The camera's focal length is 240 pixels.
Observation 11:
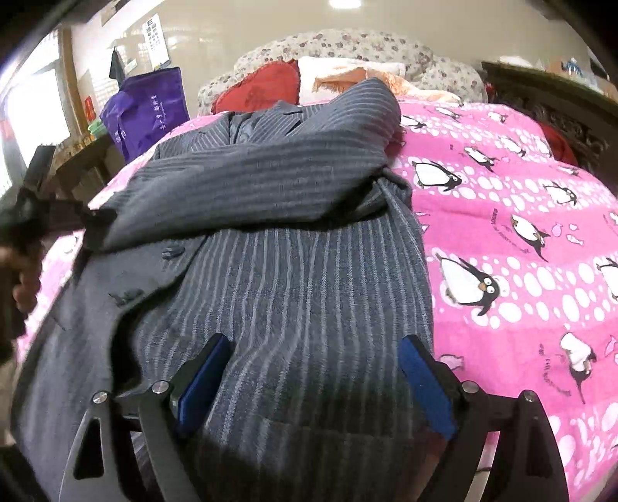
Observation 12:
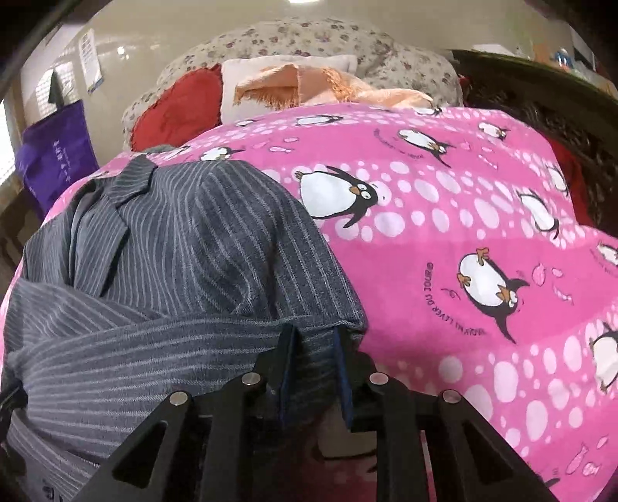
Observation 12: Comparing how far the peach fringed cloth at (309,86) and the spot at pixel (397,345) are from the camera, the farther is the peach fringed cloth at (309,86).
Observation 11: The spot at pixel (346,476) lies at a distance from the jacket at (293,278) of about 115 mm.
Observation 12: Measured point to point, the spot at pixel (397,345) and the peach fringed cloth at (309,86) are 551 mm apart.
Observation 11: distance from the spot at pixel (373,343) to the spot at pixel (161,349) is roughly 114 mm
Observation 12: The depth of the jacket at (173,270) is 116 mm.
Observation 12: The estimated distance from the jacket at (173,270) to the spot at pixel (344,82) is 553 mm.
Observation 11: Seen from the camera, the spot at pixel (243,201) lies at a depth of 176 mm.
